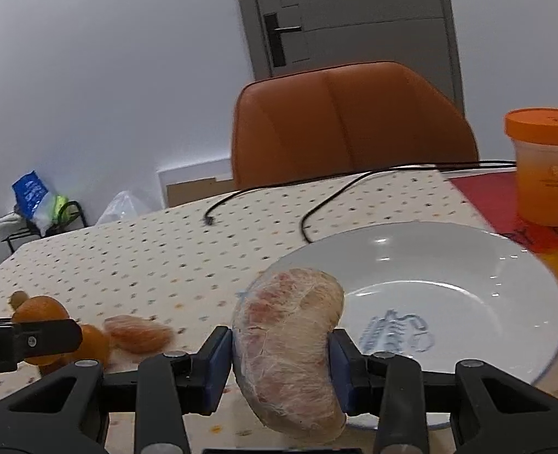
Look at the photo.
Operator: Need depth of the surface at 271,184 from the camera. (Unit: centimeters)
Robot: 60.0
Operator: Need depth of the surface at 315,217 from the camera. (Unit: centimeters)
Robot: 46.7
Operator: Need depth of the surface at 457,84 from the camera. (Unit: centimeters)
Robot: 159.2
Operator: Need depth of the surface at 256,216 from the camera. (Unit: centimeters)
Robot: 50.8
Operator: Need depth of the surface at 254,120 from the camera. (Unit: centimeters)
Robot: 66.6
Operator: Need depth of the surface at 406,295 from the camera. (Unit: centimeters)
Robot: 28.7
